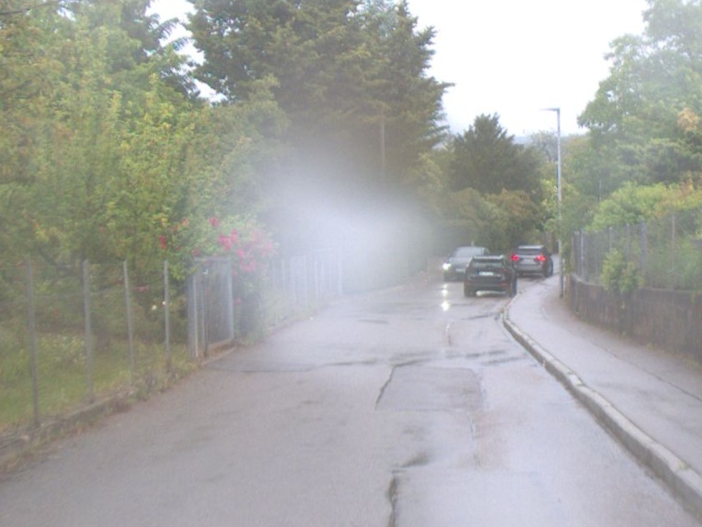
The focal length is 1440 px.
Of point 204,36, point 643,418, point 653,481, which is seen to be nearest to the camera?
point 653,481

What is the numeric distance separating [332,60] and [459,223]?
1396 centimetres

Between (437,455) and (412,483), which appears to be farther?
(437,455)

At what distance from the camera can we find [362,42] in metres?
59.3

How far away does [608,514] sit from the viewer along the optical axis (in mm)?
8590

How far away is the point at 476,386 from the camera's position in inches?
661

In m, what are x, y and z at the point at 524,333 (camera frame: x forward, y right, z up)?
(27.55, 3.32, -1.28)

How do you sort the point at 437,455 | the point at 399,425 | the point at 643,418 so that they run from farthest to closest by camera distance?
the point at 399,425
the point at 643,418
the point at 437,455

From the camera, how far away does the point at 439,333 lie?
92.0 feet

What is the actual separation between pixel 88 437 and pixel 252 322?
1288 cm

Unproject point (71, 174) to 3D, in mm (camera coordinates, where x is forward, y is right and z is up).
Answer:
(18909, -3521, 1089)

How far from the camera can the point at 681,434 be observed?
11.1 m

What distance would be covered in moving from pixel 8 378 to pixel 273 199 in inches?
939

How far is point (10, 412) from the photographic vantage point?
497 inches

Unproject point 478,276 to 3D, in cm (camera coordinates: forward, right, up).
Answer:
(5179, 458, -45)

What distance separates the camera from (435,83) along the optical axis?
67302 mm

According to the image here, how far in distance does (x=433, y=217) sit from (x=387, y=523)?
55138 mm

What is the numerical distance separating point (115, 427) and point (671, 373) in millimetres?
6489

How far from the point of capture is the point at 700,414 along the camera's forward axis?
12.6m

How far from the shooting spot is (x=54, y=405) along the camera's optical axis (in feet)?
42.8

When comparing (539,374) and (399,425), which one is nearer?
(399,425)

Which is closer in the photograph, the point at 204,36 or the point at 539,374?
the point at 539,374

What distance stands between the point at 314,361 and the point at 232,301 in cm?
327
